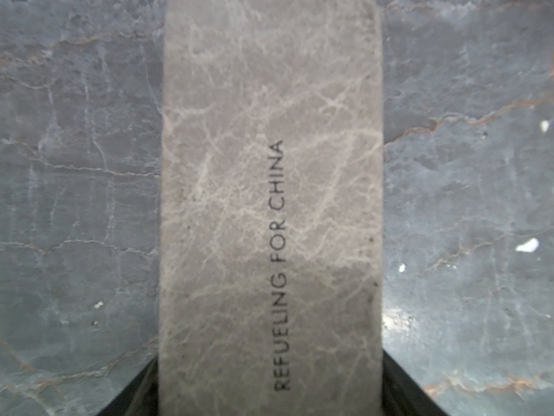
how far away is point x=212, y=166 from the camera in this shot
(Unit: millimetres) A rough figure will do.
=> 68 millimetres
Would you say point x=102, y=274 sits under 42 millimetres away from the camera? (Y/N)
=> N
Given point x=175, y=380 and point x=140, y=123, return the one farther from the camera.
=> Point x=140, y=123
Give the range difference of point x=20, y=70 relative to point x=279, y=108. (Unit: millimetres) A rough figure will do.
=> 26 millimetres
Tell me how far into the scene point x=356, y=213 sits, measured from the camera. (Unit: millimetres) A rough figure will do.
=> 70 millimetres
